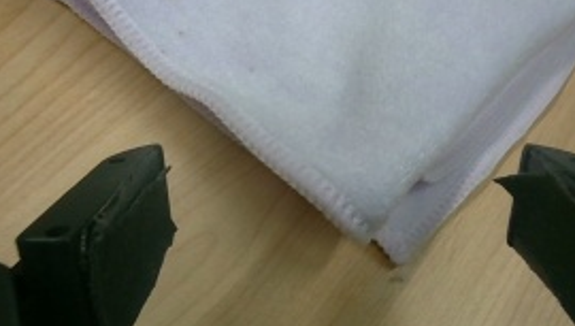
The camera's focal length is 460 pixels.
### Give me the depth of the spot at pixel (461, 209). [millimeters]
148 millimeters

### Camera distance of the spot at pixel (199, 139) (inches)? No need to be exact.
6 inches

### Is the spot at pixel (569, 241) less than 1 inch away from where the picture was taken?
no

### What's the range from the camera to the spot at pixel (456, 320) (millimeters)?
129 millimeters

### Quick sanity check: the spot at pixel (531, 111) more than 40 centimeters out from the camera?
no

